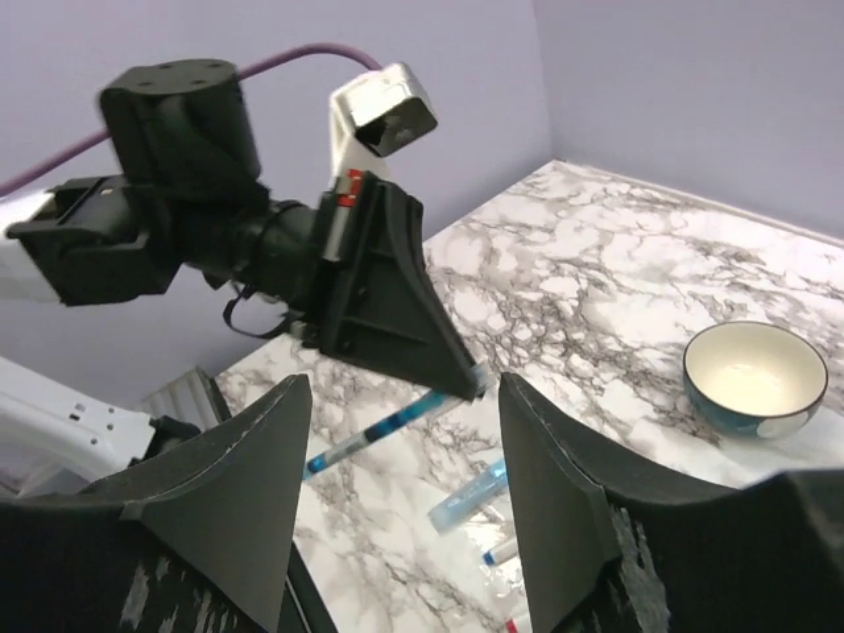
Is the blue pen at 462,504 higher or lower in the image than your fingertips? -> In the image, the blue pen at 462,504 appears lower than the fingertips.
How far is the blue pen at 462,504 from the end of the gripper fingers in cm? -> 39 cm, roughly.
